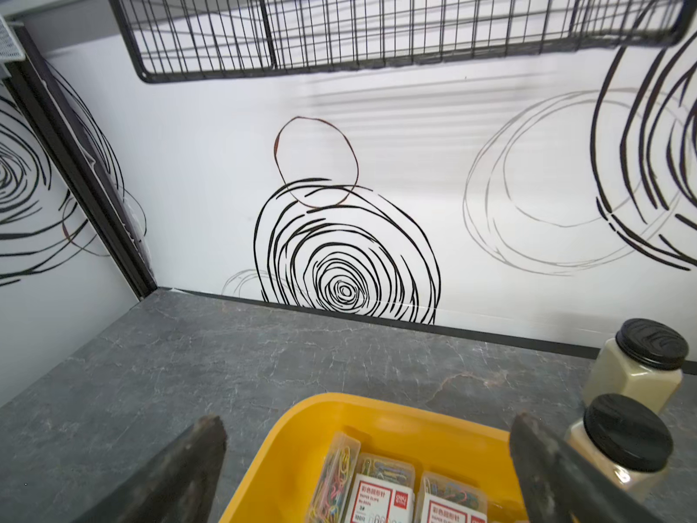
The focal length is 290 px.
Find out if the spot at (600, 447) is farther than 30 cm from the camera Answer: No
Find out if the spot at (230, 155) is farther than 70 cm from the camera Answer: No
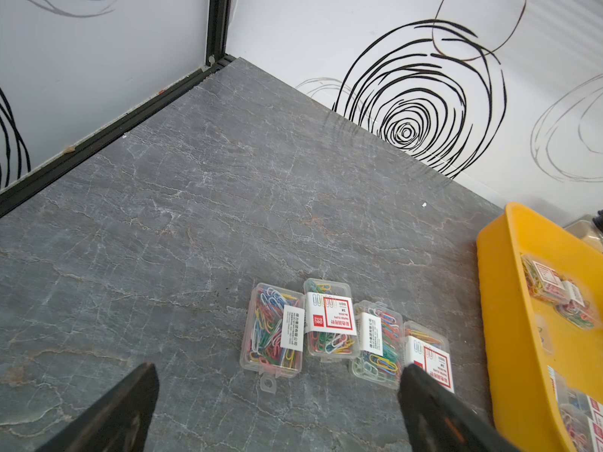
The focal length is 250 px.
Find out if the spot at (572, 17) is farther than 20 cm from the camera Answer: Yes
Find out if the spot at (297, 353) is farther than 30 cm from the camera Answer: No
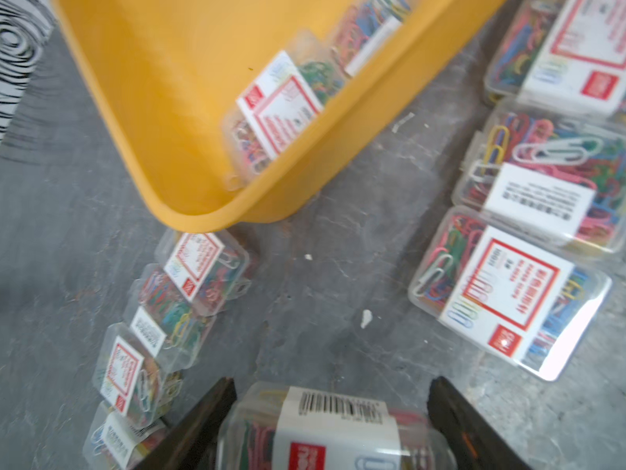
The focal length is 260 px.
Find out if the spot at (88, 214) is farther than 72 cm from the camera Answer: No
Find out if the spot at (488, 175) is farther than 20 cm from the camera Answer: No
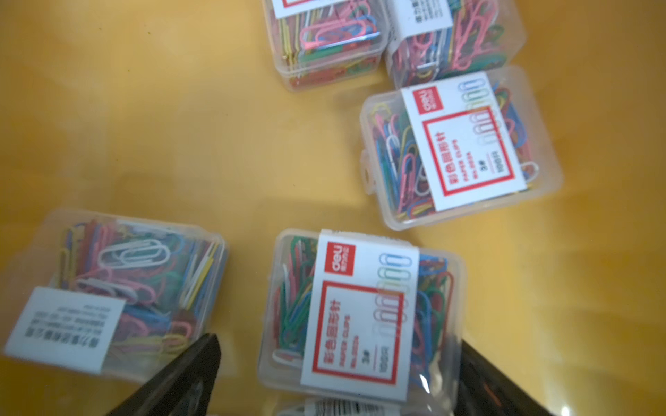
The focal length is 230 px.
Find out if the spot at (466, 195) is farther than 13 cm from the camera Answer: No
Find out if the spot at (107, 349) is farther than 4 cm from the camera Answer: Yes
